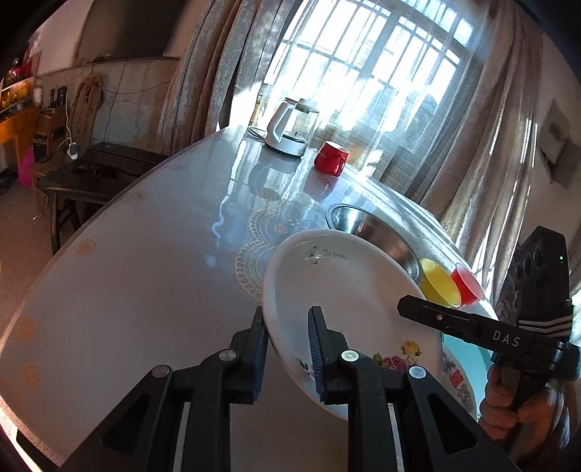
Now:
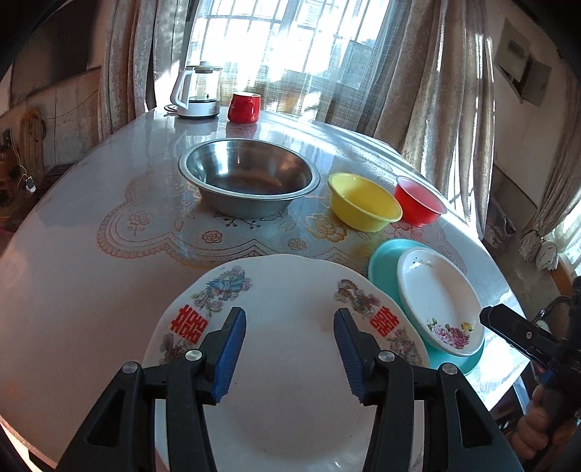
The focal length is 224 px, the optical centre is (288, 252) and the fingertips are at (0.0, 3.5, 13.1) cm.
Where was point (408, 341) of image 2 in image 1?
[466, 391]
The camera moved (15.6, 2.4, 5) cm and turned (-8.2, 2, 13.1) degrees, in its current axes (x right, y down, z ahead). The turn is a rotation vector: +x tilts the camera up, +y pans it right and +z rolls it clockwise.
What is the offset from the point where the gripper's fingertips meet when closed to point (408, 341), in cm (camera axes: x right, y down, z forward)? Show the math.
Same point in image 1: (466, 391)
Lens distortion: too large to triangulate
Estimated depth: about 15.1 cm
Right of the camera: about 9.7 cm
Down from the camera: about 7.1 cm
From the fingertips = (right, down, depth) - fingertips = (9.7, 7.1, 15.1) - (0.0, 3.5, 13.1) = (9.7, 3.6, 2.0) cm
If I closed now, would that point be between the fingertips? no
